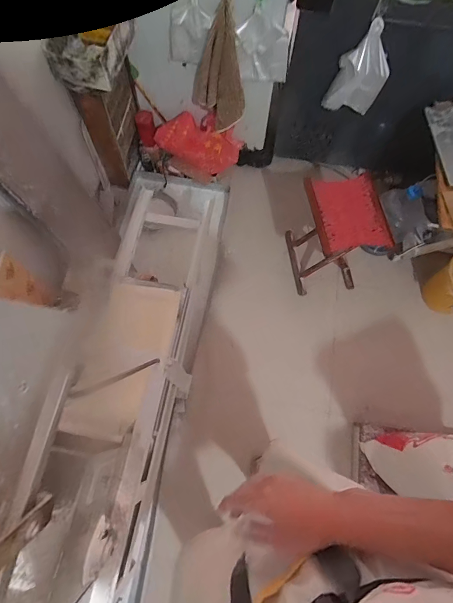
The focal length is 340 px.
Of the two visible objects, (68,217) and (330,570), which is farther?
(68,217)

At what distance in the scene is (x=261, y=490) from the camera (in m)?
0.442

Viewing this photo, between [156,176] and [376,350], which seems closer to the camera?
[376,350]

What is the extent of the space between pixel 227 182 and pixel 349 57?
2.552ft

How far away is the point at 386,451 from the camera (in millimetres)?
1252

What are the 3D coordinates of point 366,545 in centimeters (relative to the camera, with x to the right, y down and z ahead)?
(16.1, 28.0, 38.9)

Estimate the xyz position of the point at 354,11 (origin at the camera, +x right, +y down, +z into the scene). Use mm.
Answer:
(431, -976, 1141)

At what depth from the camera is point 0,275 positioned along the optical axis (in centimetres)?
102.1

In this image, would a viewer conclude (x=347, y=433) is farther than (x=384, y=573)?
Yes

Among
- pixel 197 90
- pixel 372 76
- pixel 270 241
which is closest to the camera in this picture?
pixel 372 76

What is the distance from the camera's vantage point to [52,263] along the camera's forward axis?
1.280m

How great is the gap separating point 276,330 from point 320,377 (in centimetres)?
29.1

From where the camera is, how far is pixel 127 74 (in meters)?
1.528

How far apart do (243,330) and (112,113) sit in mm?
1080

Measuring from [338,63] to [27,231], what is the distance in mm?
1312

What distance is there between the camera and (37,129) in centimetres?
109.9

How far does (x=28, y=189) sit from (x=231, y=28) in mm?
914

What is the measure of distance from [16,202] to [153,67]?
0.900 metres

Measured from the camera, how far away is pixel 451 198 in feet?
4.026

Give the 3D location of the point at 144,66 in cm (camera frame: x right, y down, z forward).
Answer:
(-35.7, -102.2, 147.7)

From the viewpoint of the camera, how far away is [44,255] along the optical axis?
4.035 ft

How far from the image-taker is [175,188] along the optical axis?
73.57 inches

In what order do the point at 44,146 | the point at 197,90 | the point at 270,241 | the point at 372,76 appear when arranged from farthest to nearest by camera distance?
the point at 270,241 > the point at 197,90 > the point at 372,76 > the point at 44,146
